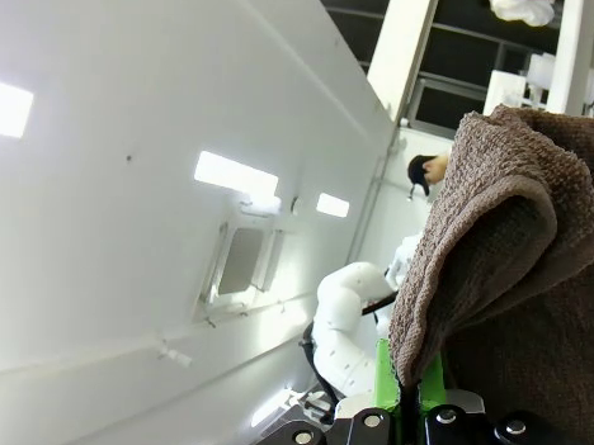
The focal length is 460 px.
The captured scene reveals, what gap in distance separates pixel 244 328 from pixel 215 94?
1.982m

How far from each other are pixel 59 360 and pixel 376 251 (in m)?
4.512

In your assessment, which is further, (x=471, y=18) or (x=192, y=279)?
(x=471, y=18)

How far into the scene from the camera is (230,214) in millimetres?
3114

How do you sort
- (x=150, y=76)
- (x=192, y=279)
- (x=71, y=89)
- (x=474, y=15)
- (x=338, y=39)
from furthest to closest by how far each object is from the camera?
1. (x=474, y=15)
2. (x=338, y=39)
3. (x=192, y=279)
4. (x=150, y=76)
5. (x=71, y=89)

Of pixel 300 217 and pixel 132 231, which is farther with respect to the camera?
pixel 300 217

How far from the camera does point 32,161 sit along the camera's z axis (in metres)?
1.638

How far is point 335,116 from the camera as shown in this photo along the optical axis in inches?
169.69

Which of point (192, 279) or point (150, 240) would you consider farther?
point (192, 279)

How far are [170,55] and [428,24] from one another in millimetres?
5277

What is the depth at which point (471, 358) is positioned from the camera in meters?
0.128

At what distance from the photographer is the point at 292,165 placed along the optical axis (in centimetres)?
376.9

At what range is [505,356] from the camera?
0.126m

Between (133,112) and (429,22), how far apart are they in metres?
5.623

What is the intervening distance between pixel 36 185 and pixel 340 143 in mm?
3370

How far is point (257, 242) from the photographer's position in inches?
140.71

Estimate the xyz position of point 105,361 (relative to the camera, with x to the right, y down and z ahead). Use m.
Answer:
(-1.039, 0.748, 2.291)

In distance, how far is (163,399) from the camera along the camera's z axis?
287.5 centimetres

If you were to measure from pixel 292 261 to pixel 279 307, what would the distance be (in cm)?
45.6

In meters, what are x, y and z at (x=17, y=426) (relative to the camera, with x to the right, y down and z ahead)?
(-1.324, 0.945, 1.749)

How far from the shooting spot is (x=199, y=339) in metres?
3.149

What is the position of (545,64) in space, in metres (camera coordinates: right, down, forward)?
(2.497, -1.626, 4.050)

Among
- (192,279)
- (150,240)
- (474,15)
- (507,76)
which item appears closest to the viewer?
(150,240)
